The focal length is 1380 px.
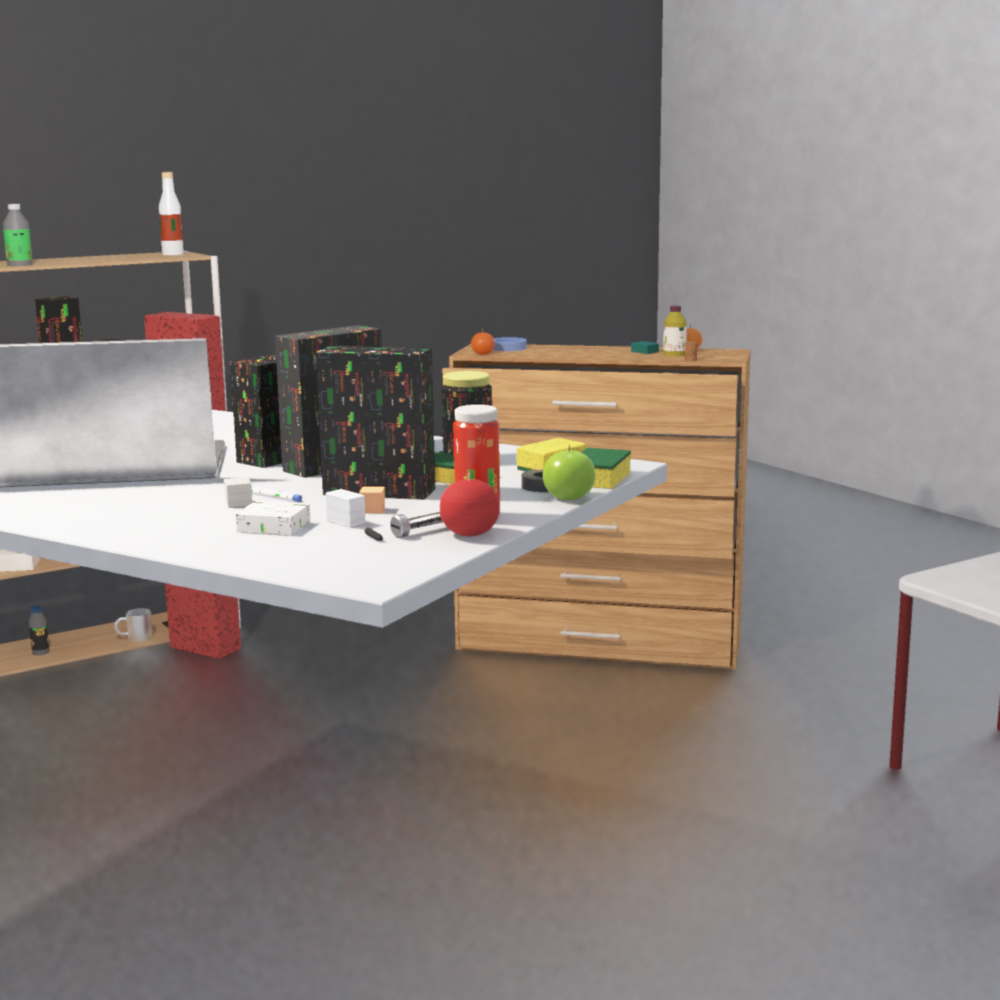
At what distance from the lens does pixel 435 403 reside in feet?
20.056

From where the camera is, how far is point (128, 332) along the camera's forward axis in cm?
531.3

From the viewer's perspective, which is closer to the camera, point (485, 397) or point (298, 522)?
point (298, 522)

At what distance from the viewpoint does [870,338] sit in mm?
5542

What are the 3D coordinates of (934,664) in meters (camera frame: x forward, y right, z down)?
(3.831, 1.209, 0.458)

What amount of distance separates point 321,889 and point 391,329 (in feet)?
11.596

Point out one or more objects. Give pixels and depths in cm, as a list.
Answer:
- pencil (277, 494): 201.6 cm
- jar (477, 445): 185.0 cm

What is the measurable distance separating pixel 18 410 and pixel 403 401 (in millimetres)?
591

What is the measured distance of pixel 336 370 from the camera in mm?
1980

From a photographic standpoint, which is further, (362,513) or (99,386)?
(99,386)

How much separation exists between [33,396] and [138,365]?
6.42 inches

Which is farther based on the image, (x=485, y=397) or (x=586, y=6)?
(x=586, y=6)

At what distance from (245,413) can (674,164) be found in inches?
181.11

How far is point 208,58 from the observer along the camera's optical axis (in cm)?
525.5

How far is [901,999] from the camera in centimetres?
235.4

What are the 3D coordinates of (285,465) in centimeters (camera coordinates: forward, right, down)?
(217.2, -33.9, -5.4)

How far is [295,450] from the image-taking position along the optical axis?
2144mm

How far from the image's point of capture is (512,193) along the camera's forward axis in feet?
20.004
